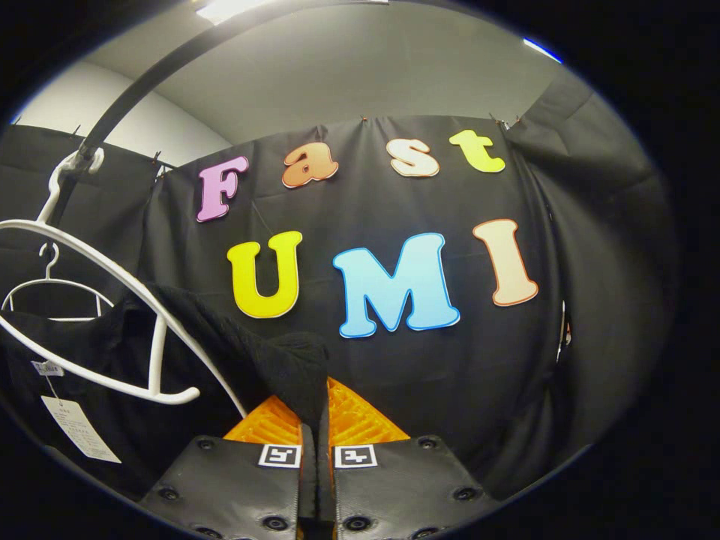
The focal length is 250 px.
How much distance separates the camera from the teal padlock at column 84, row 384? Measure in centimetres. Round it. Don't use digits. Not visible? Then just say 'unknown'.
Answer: unknown
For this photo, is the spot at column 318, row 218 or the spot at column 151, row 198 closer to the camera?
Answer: the spot at column 318, row 218
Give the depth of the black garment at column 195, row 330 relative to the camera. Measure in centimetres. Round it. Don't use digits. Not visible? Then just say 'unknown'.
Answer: twelve centimetres
